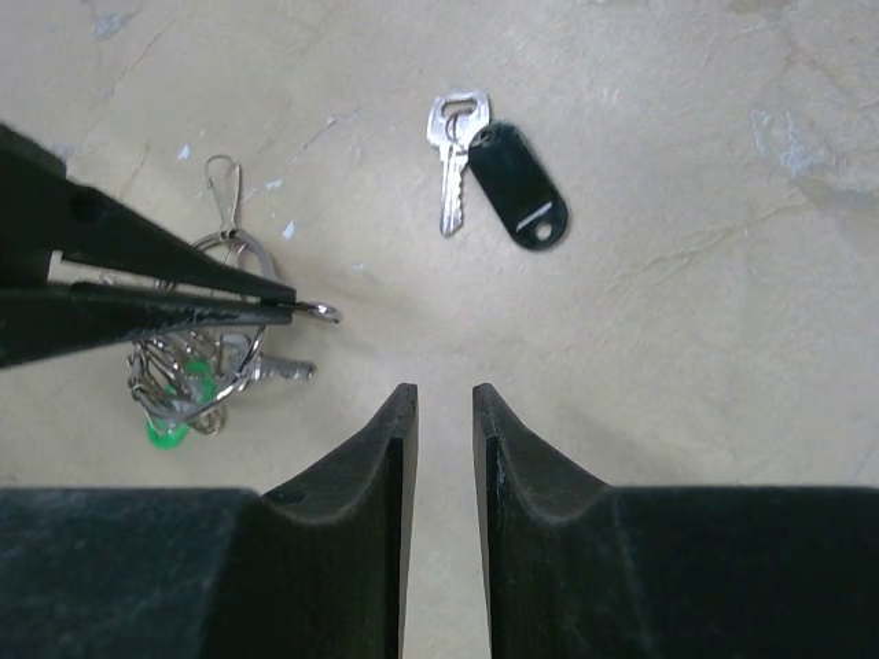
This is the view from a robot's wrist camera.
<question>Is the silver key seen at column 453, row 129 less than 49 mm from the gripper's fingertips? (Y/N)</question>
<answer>N.</answer>
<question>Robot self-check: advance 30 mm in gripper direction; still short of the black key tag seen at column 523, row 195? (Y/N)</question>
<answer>Y.</answer>
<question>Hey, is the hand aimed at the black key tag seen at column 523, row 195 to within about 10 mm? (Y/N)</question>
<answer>N.</answer>
